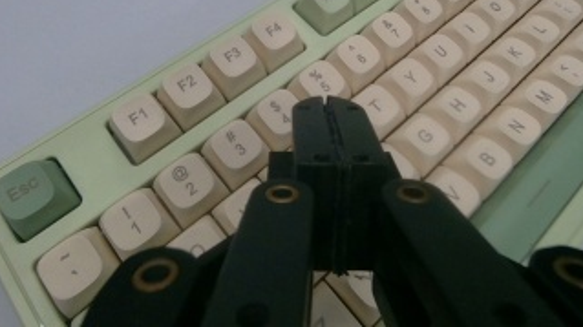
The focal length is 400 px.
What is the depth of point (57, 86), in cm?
17.7
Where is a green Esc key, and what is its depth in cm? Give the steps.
Location: (35, 194)
Endpoints: (17, 169), (52, 222)
Apparent size = sqrt((52 - 17)**2 + (222 - 169)**2) = 64 px
Real size ~ 1.9 cm
Distance from the camera = focal length * real size / apparent size = 400 * 1.9 / 64 = 11.9 cm
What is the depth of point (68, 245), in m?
0.11
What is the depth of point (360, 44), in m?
0.15
